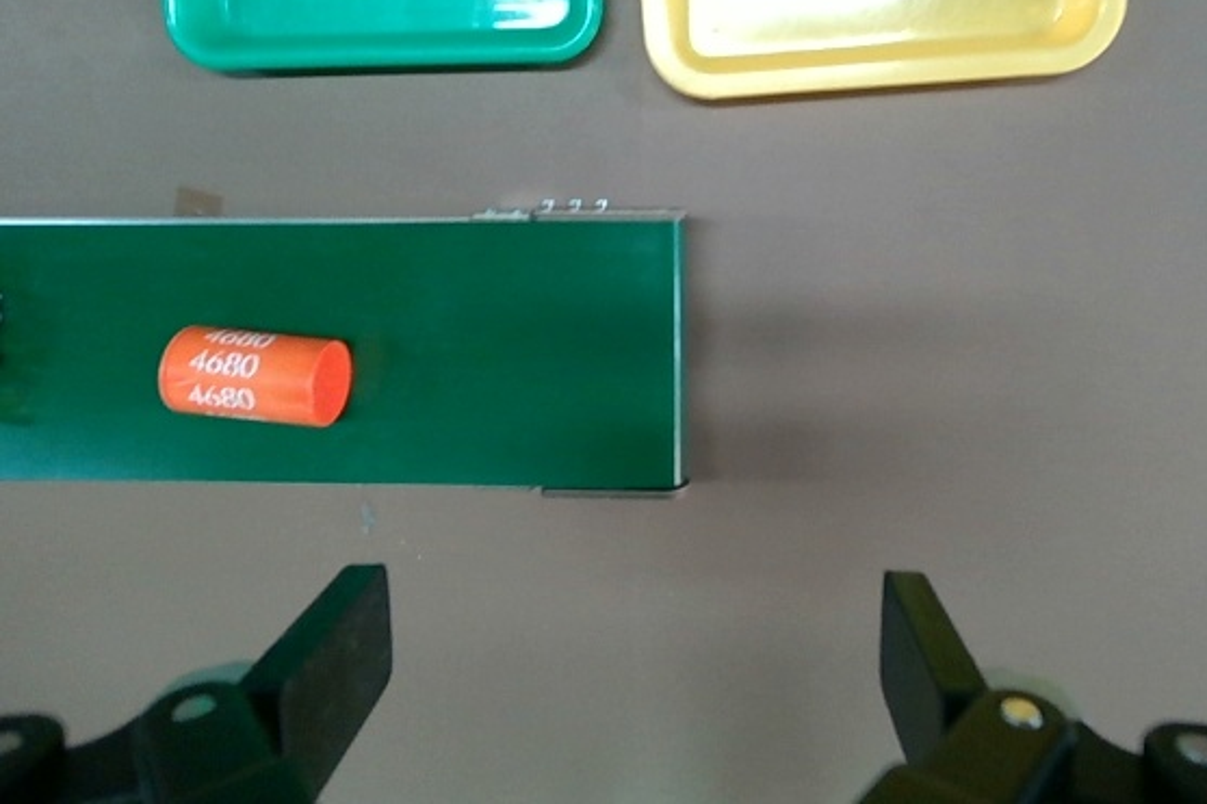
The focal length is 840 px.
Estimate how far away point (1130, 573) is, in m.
0.533
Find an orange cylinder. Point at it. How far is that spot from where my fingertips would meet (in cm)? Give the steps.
Where the fingertips would meet: pixel (643, 592), depth ≈ 16.4 cm
Orange cylinder: pixel (219, 371), depth ≈ 43.6 cm
Forward = object depth − fingertip depth = 43.6 − 16.4 = 27.2 cm
Right of the fingertips ≈ -24.0 cm
Down from the fingertips ≈ -1.6 cm
Straight-line distance = √(forward² + right² + down²) = √(27.2² + (-24.0)² + (-1.6)²) = 36.3 cm
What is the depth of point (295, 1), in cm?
49.6
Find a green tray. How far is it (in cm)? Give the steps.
Pixel: (512, 343)
Edges: (341, 222), (341, 482)
Size in pixels = 482 − 222 = 260 px
True size ≈ 14.7 cm
Depth = focal length × true size ÷ size in pixels = 840 × 14.7 ÷ 260 = 47.5 cm
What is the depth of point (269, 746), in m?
0.106
